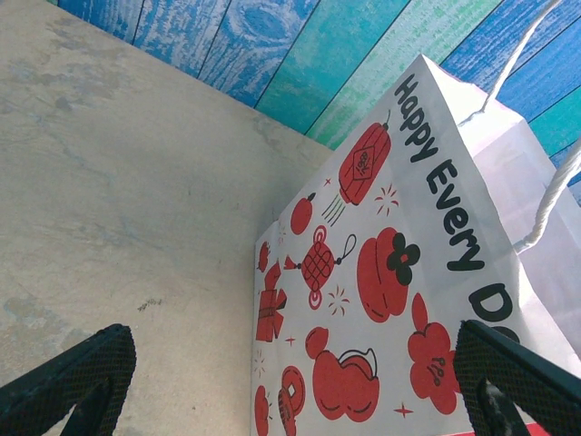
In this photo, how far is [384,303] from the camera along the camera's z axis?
0.210 m

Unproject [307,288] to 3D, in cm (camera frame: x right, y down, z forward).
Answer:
(1.2, 5.6, 28.4)

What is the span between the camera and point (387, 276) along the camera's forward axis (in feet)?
0.694

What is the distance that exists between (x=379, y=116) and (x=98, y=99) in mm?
324

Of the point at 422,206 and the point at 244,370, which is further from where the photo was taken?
the point at 244,370

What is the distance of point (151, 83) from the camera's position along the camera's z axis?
0.456 meters

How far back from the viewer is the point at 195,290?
0.345 meters

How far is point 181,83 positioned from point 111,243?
0.264 m

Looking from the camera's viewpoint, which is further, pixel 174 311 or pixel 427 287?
pixel 174 311

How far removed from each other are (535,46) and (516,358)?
550mm

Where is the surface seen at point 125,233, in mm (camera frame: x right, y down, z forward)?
(-159, 15, 337)

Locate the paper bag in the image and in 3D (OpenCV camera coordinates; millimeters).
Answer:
(390, 301), at (57, 48, 205)

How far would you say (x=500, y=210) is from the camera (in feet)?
0.891

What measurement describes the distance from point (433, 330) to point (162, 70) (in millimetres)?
467

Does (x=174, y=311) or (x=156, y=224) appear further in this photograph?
(x=156, y=224)

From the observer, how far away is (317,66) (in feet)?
1.659

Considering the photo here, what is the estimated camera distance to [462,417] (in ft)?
0.510

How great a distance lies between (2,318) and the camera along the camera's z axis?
25.7cm
